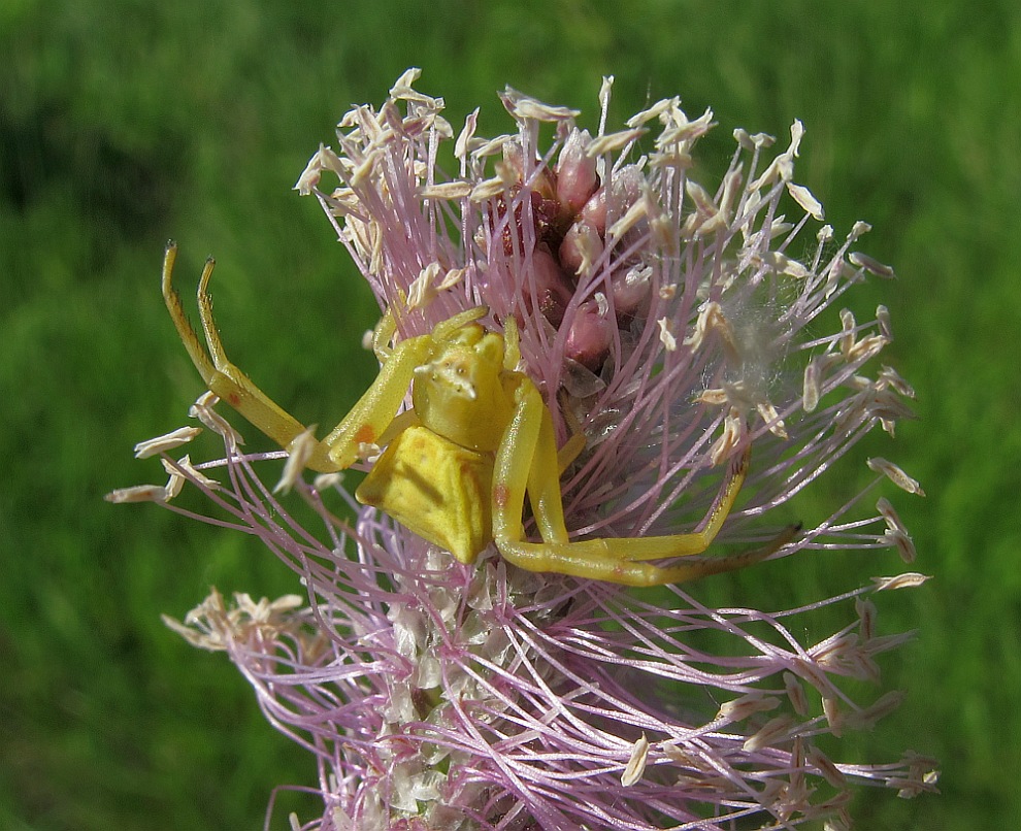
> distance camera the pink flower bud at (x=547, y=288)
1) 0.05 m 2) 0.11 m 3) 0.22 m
1
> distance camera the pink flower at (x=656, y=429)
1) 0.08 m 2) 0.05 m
2
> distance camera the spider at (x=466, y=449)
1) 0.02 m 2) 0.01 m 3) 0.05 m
3
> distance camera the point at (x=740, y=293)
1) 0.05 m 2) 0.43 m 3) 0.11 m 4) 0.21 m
1
